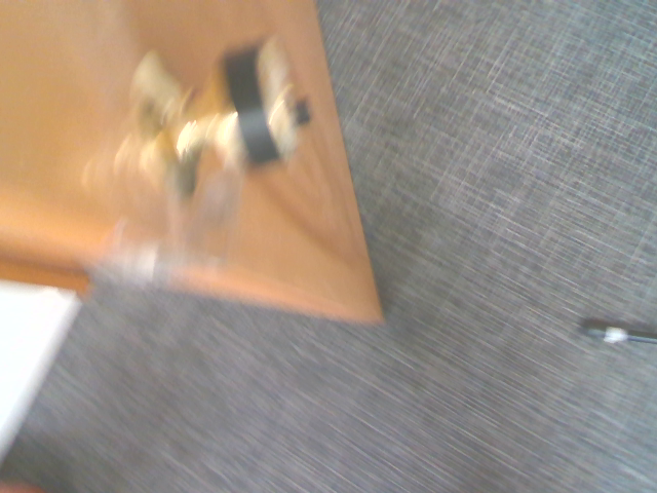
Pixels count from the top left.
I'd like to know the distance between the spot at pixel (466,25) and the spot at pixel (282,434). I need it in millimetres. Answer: Going straight from the spot at pixel (466,25) to the spot at pixel (282,434) covers 879 millimetres.
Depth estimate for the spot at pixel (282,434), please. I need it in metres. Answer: From the viewpoint of this photo, the spot at pixel (282,434) is 1.190 metres away.
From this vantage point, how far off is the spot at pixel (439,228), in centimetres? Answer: The range from the camera to the spot at pixel (439,228) is 119.9 centimetres.
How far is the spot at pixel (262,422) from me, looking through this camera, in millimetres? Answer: From the lens, the spot at pixel (262,422) is about 1199 millimetres away.
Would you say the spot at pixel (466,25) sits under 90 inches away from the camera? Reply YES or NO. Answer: YES.
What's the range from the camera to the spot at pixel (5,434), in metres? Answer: The range from the camera to the spot at pixel (5,434) is 1.278 metres.
